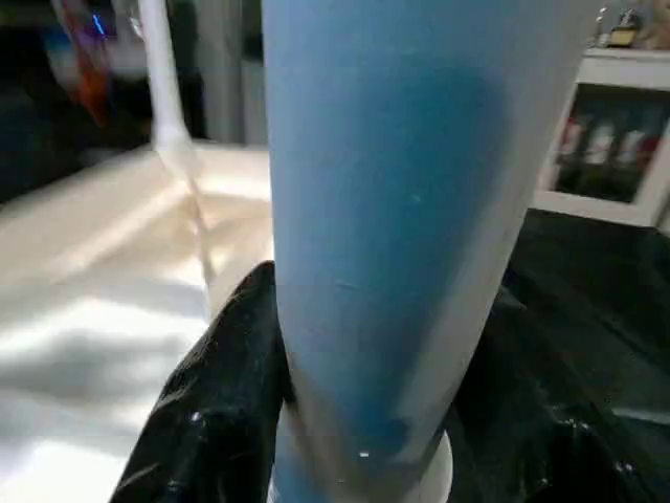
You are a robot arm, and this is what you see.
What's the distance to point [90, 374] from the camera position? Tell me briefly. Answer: Around 24.2cm.
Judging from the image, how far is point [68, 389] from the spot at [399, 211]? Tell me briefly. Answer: Somewhere around 25.3cm.
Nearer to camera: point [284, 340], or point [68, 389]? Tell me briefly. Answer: Point [284, 340].
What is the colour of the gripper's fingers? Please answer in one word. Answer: Black
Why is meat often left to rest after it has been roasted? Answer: Resting allows the juices to redistribute, so the meat stays moist when it is carved.
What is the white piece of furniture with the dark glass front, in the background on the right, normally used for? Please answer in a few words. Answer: Storing or displaying items
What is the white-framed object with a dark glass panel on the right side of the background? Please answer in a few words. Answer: A glass-fronted cabinet
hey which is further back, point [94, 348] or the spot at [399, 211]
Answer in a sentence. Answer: It's point [94, 348].
